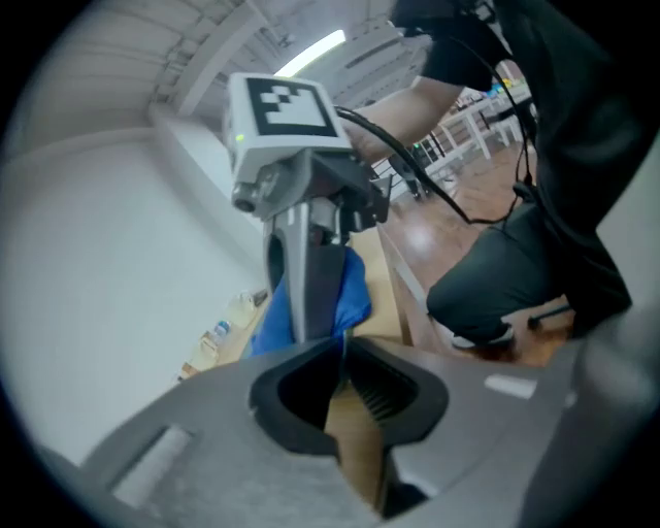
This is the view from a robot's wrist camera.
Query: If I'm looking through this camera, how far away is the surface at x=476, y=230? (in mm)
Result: 937 mm
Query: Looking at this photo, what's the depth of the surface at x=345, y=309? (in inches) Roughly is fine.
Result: 5 in
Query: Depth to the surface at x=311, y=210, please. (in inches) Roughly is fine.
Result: 4 in
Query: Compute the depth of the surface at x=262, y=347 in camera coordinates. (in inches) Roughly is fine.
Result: 4 in
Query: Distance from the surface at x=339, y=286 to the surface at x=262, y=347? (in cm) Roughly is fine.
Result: 8 cm
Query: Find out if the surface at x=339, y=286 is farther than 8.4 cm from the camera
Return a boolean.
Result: true
